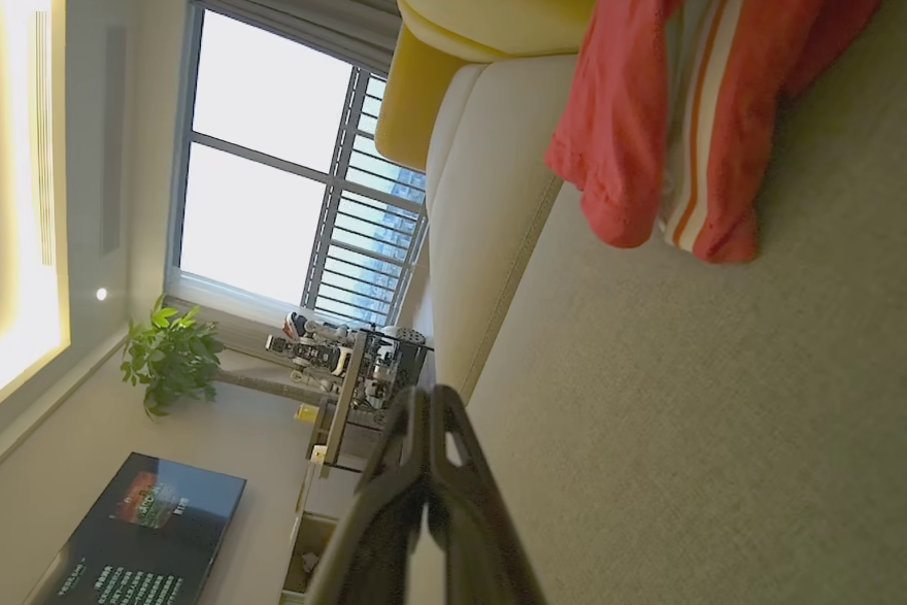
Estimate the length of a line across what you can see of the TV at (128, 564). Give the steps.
Physical size: about 74.8 cm
Endpoints: (68, 540), (200, 594)
Size in pixels = sqrt((200 - 68)^2 + (594 - 540)^2) = 143 px
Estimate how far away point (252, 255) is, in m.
4.414
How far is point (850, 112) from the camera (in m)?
0.159
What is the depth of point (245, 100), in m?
3.785
